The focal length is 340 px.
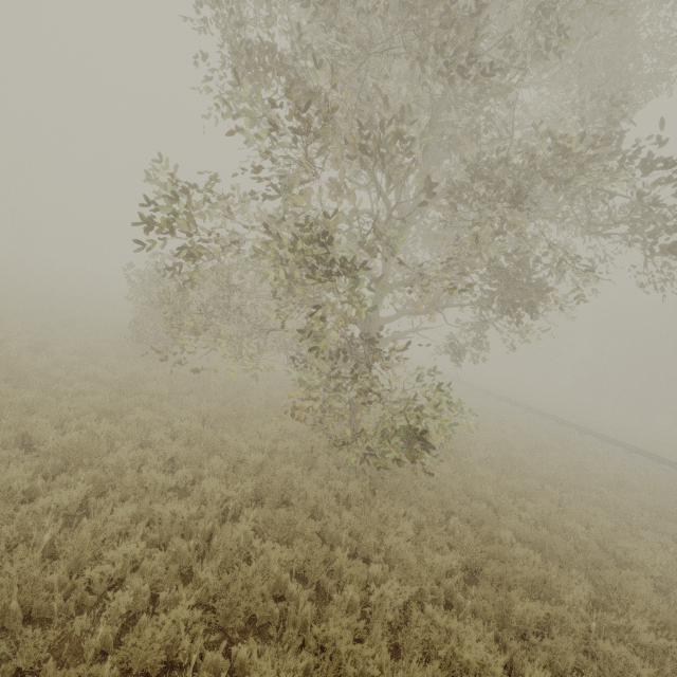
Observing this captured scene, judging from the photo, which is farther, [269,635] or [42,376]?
[42,376]

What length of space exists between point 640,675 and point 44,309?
24.6m

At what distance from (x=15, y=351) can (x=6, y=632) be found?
10605 mm

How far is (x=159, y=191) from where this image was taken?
19.6 feet

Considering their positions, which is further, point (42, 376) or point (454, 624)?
point (42, 376)

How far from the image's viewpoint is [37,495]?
18.1ft

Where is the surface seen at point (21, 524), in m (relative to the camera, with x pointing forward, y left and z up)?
(4.67, 4.37, -2.56)

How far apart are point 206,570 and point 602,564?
28.1ft

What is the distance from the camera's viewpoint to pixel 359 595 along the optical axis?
510cm

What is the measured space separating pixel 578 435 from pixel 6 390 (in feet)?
88.7

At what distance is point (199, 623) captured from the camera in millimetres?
4020

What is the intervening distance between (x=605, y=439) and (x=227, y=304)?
2391 cm

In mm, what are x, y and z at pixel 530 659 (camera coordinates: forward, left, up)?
(4648, -2637, -4409)

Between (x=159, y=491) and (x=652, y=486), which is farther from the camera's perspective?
(x=652, y=486)

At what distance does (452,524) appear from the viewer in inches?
295

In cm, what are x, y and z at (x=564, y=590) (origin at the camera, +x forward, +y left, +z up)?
(615, -410, -459)

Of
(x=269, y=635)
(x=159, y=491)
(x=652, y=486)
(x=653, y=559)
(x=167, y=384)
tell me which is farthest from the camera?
(x=652, y=486)

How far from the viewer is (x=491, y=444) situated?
14.4 m

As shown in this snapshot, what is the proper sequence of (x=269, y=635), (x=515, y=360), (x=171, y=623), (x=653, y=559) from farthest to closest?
(x=515, y=360), (x=653, y=559), (x=269, y=635), (x=171, y=623)

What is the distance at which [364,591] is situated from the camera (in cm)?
508

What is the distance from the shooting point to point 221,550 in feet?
16.9

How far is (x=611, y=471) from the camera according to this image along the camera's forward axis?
1552cm

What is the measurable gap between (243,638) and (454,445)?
10052 millimetres
